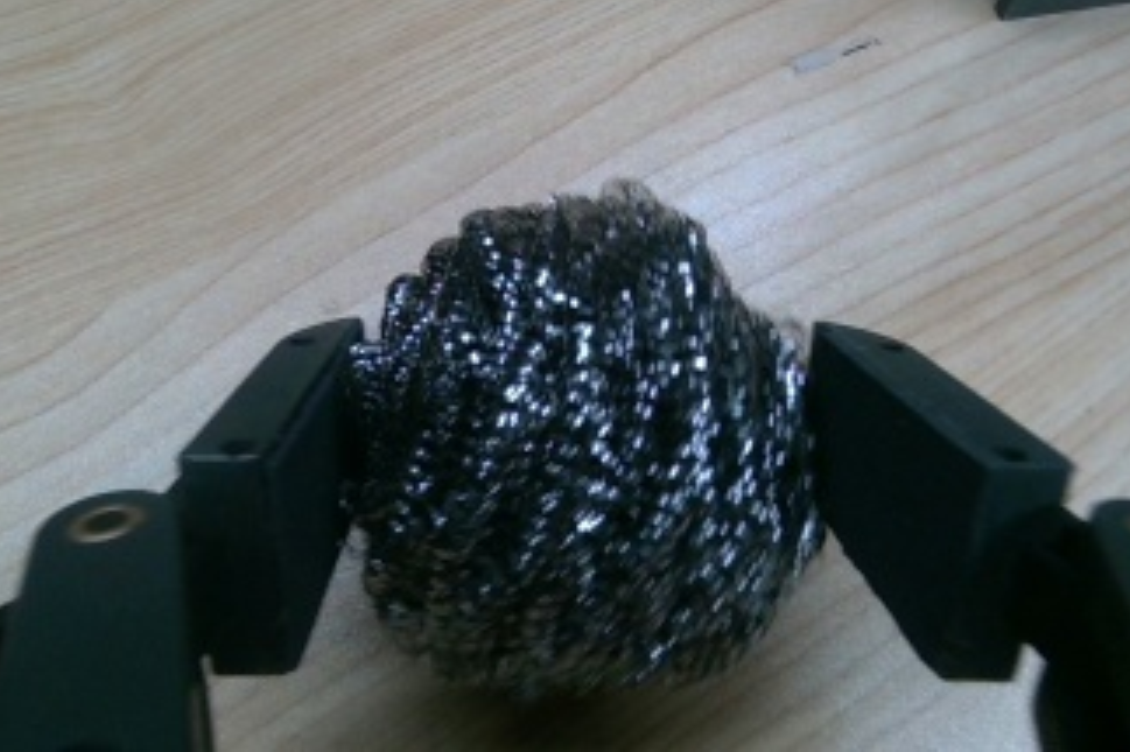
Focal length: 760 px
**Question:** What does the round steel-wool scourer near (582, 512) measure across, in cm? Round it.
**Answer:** Around 5 cm.

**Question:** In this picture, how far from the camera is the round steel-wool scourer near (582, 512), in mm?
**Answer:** Around 72 mm.

